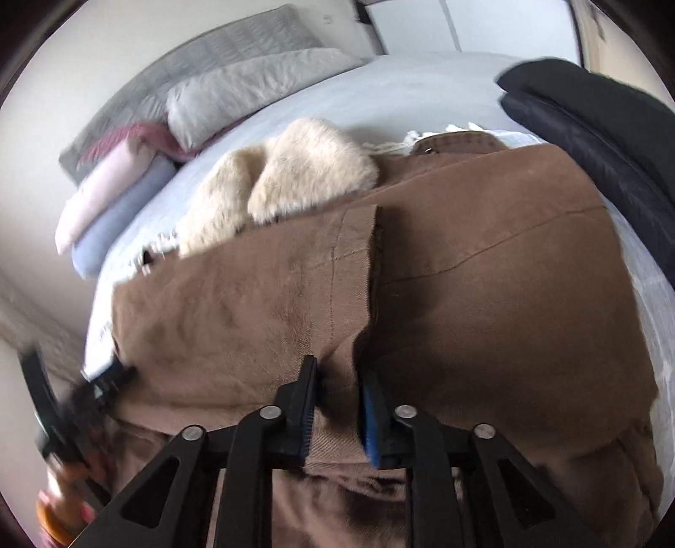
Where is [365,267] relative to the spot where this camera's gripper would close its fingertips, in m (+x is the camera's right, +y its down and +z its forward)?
(0.013, -0.051, 0.007)

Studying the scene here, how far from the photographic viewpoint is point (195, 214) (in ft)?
0.904

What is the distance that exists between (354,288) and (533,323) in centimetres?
9.3

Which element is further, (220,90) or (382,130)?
(220,90)

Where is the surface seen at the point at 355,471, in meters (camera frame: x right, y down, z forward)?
(0.008, 0.081, 0.099)

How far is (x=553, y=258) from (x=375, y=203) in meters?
0.128

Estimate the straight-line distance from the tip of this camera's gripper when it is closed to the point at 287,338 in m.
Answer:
0.036

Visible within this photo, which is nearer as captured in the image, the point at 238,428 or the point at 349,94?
the point at 238,428

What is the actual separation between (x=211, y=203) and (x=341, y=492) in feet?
0.999

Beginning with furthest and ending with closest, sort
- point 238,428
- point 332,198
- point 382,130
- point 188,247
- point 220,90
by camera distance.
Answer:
point 220,90, point 382,130, point 188,247, point 332,198, point 238,428

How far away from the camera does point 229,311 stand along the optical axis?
178 millimetres

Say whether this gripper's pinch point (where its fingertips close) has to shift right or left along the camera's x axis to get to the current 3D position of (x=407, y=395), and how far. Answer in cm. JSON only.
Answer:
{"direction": "right", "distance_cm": 3.1}

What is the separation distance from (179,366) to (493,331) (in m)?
0.218

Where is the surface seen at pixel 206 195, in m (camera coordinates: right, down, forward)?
(-0.167, -0.124, 0.283)

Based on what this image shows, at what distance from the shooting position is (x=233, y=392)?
14.6 centimetres

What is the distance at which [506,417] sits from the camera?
0.086m

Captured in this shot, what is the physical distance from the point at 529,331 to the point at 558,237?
0.060 m

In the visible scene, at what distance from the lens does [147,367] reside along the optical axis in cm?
19.0

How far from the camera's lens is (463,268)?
129mm

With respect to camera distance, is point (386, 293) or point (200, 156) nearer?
point (386, 293)

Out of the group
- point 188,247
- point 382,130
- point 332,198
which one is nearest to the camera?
point 332,198

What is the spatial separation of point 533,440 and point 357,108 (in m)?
0.575

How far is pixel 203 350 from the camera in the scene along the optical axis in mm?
174

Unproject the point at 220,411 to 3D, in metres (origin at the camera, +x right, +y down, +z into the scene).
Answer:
(-0.074, 0.074, 0.141)

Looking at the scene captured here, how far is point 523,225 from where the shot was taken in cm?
11.9

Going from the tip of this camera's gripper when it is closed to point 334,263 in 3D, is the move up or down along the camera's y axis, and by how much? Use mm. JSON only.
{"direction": "up", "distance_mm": 54}

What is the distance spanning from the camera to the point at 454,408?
9.9 centimetres
